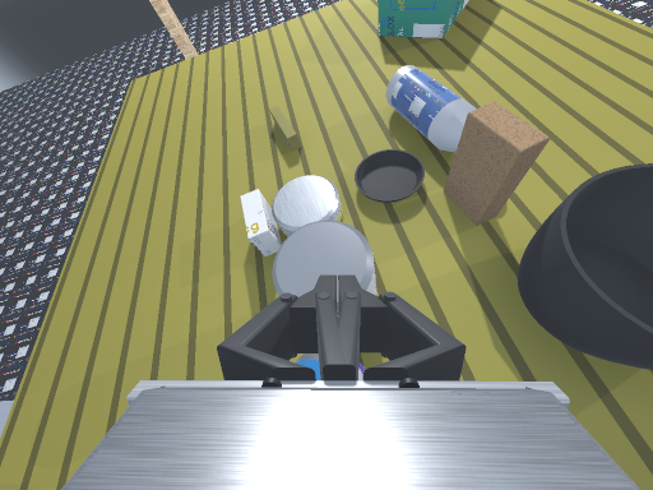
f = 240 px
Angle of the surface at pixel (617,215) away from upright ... 7°
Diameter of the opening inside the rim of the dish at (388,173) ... 8.2 centimeters
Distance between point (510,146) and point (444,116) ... 12.8 centimeters
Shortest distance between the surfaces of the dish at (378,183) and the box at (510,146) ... 2.5 centimeters
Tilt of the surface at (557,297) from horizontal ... 87°
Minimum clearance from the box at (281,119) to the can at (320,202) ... 9.3 centimeters
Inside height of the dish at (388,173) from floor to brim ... 1.2 centimeters
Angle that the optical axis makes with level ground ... 59°
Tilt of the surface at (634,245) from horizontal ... 75°
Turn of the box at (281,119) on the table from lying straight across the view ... 65°
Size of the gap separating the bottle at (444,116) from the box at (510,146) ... 1.3 centimeters
